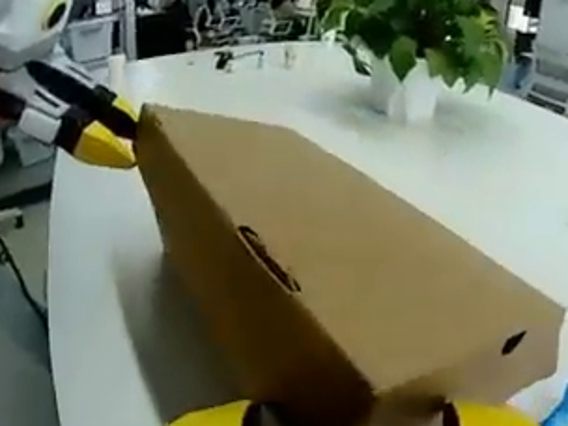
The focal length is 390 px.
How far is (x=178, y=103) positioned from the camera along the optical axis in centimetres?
84.6

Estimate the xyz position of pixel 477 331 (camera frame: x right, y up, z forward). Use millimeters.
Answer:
(61, -38, 111)

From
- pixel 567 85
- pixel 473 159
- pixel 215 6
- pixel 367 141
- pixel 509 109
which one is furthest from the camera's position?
pixel 215 6

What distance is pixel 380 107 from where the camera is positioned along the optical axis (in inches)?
29.95

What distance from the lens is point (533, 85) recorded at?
2.722m

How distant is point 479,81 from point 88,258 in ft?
2.238

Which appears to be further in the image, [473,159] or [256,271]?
[473,159]

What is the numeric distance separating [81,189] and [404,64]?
20.51 inches

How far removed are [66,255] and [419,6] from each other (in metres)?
0.634

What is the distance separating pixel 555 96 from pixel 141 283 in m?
3.366

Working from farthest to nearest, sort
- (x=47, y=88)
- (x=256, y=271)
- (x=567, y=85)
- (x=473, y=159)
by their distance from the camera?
(x=567, y=85) → (x=473, y=159) → (x=47, y=88) → (x=256, y=271)

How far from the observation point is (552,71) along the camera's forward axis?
2.535 meters

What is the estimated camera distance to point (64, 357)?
25.9 cm

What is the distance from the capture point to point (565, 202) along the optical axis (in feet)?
1.474

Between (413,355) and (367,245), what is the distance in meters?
0.059

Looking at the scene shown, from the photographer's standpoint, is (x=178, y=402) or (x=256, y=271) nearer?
(x=256, y=271)

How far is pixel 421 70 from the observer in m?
0.667

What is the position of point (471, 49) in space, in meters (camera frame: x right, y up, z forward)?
(0.307, 0.286, 0.573)

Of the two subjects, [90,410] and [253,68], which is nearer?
[90,410]

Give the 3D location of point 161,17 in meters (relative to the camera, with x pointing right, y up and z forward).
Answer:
(-0.956, 1.440, 2.581)

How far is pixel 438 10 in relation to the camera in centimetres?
57.7

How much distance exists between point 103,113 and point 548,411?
1.353ft

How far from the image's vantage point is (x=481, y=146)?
0.617 meters
